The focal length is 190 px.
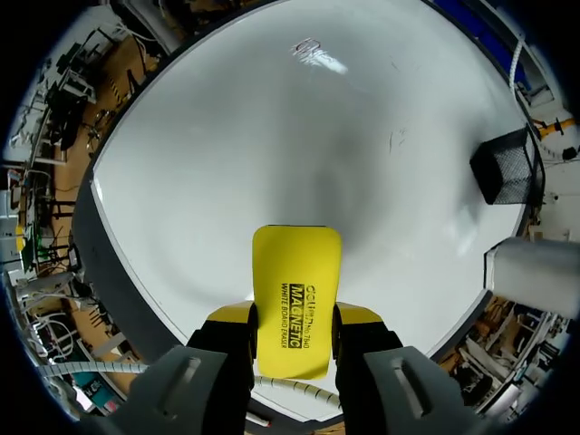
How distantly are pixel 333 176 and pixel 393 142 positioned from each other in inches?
3.02

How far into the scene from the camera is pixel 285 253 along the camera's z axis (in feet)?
0.309

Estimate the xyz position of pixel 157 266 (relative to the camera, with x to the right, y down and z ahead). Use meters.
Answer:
(-0.166, 0.054, 0.182)

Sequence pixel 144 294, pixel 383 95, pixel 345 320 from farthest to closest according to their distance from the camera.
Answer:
pixel 144 294 → pixel 383 95 → pixel 345 320

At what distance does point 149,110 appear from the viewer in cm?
17.5

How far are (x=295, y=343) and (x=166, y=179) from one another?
20.5cm

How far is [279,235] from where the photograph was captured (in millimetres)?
95

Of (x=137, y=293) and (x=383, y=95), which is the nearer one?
(x=383, y=95)

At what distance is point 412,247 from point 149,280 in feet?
1.025

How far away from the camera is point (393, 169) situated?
0.167 metres

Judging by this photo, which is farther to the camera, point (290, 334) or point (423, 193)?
point (423, 193)

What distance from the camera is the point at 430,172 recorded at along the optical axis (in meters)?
0.165

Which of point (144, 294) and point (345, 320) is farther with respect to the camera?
point (144, 294)

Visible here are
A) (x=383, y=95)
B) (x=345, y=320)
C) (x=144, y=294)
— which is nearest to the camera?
(x=345, y=320)

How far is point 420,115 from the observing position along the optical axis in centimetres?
16.2

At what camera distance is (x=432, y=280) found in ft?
0.556

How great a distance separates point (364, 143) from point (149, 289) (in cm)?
30.7

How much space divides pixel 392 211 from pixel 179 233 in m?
0.220

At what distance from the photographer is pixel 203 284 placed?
18.0 cm

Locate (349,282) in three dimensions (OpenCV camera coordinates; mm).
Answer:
(53, 58, 174)

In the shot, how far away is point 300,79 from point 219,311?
0.221 meters

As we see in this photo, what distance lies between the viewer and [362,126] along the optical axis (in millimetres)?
166

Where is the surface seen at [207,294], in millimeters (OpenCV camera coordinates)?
(-93, 78, 181)
